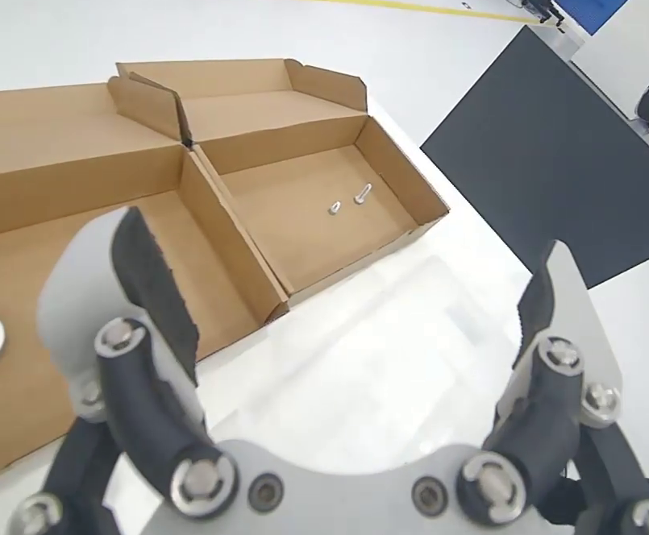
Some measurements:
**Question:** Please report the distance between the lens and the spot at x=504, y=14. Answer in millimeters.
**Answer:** 4693

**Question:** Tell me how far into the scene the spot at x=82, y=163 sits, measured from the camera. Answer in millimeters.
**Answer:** 379

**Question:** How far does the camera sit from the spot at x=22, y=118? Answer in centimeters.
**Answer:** 48.7

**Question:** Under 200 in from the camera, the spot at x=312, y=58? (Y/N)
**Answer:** Y.

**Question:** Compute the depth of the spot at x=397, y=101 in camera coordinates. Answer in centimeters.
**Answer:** 239.5

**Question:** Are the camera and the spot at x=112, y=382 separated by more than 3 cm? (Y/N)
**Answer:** Y.

